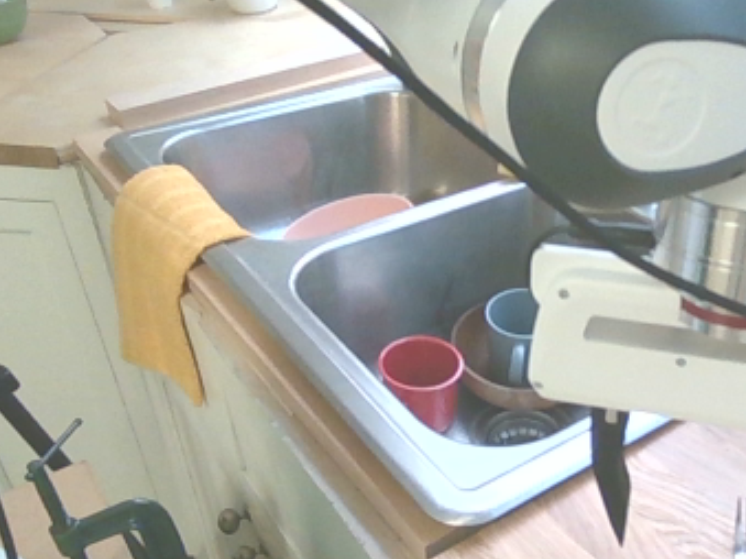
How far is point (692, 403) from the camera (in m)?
0.44
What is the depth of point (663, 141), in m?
0.31
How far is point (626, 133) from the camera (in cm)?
30.1
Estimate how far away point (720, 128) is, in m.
0.31
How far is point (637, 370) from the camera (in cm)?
44.0
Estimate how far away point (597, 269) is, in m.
0.42
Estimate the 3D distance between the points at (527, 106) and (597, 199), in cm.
4.5
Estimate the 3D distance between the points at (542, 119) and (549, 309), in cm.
15.0
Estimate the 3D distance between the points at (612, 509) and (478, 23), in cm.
28.1
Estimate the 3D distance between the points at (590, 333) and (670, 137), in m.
0.15
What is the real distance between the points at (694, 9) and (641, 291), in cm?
15.6
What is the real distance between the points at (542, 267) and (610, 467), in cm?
12.0
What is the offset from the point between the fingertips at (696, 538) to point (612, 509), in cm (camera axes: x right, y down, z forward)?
-4.9, -1.8, -0.7
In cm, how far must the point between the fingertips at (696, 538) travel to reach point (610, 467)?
7.1
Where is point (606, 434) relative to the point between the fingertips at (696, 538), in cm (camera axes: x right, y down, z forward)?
-5.6, -6.3, -2.9
